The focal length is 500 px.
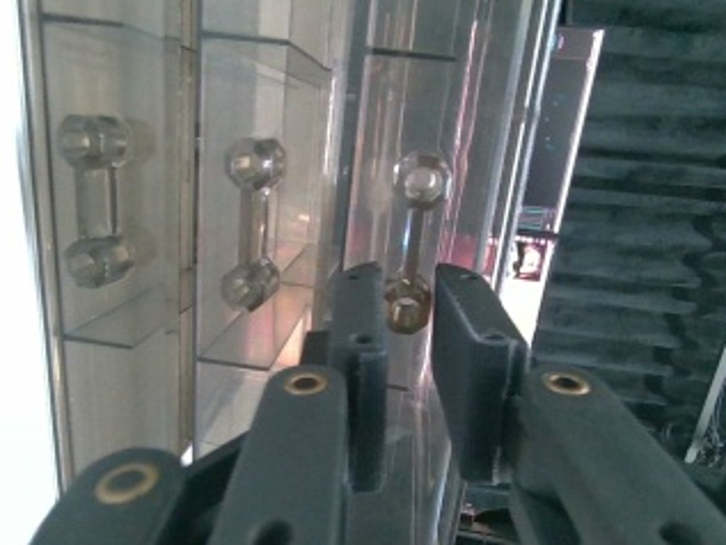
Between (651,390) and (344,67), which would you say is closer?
(344,67)

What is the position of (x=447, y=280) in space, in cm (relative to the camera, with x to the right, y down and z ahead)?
(1.7, 0.2, 9.9)

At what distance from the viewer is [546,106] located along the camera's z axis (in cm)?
158.4

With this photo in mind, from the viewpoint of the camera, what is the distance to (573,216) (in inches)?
80.69

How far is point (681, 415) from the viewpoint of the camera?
7.515 feet

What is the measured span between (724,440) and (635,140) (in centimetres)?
149.9

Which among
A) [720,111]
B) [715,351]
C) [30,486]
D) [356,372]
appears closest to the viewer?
[356,372]

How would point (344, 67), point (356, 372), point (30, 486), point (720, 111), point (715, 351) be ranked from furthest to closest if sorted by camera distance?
point (715, 351) → point (720, 111) → point (30, 486) → point (344, 67) → point (356, 372)

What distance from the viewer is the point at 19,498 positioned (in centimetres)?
11.8

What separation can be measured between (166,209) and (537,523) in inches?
3.08

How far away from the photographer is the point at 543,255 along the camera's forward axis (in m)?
1.717

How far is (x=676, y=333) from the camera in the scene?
2.168m

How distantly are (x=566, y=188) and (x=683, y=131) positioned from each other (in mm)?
688

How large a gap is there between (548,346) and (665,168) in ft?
2.882

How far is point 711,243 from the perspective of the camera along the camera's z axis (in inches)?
80.32

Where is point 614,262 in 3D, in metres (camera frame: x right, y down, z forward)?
(1.066, -0.044, 2.094)

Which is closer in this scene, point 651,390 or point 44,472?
point 44,472

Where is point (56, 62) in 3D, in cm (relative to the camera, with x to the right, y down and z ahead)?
(-5.3, -3.6, 8.5)

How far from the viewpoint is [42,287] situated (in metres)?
0.115

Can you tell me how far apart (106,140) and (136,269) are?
2.7 cm

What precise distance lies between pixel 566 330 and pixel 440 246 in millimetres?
2283

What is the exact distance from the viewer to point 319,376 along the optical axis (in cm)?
7.0

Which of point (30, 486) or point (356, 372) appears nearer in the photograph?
point (356, 372)
